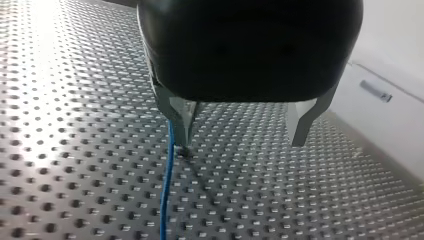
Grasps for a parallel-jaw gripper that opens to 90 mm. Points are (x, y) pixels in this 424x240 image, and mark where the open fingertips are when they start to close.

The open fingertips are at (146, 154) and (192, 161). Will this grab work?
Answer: Yes

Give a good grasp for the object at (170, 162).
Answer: [[156, 156], [183, 160]]

